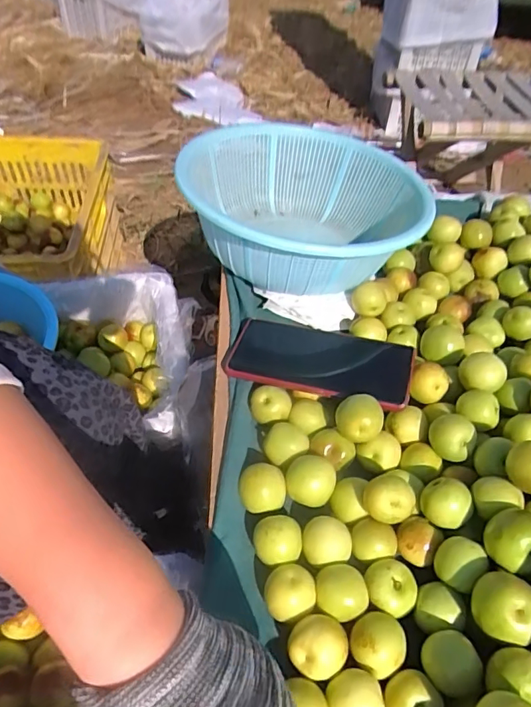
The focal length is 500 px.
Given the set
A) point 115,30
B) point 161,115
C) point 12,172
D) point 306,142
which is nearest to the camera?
point 306,142

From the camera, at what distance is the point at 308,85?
2.166 metres

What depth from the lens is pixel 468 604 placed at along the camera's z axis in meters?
0.332

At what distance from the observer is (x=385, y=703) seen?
0.991 feet

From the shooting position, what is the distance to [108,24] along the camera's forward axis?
2.417 metres

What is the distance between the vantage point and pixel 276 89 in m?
2.136

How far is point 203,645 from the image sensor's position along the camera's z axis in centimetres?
21.9

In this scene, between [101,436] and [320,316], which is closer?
[101,436]

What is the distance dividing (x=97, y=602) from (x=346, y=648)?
0.183 metres

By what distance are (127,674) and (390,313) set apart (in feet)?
1.353

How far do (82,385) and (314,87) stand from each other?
87.29 inches

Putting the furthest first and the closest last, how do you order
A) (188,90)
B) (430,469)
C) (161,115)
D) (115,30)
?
1. (115,30)
2. (188,90)
3. (161,115)
4. (430,469)

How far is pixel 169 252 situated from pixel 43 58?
1904 mm

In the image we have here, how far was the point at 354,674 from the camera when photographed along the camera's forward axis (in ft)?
1.008

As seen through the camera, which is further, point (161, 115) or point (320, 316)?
point (161, 115)

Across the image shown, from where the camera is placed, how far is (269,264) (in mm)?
487

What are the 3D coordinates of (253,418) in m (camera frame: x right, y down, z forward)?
(-0.010, 0.058, 0.448)

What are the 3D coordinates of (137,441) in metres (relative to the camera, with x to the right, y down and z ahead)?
(-0.109, 0.075, 0.428)

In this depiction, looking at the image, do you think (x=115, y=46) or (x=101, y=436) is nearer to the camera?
(x=101, y=436)

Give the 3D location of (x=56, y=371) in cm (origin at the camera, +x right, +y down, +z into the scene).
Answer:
(-13.7, 1.2, 32.8)

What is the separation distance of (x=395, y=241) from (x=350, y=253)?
0.045 m

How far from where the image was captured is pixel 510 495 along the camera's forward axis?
1.173 feet

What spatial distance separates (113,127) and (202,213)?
4.120 ft
